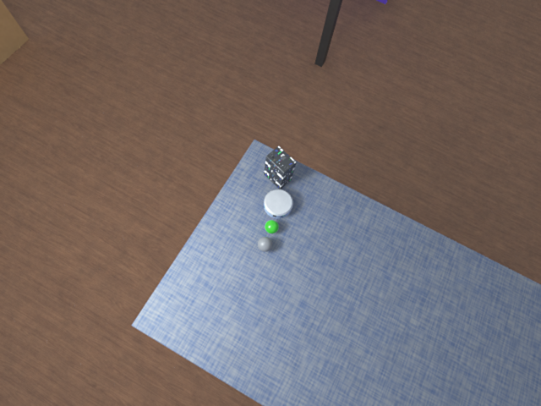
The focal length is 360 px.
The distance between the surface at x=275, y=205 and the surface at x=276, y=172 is 99 mm.
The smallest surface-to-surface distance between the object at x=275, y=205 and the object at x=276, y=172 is 11 mm.
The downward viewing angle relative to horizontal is 68 deg.
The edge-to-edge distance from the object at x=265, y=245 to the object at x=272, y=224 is 15 mm.
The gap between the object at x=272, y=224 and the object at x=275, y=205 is 14 mm.
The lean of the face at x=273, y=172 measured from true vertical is 0 deg.
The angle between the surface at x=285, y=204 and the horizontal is 0 deg.
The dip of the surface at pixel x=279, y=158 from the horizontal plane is 0 deg.
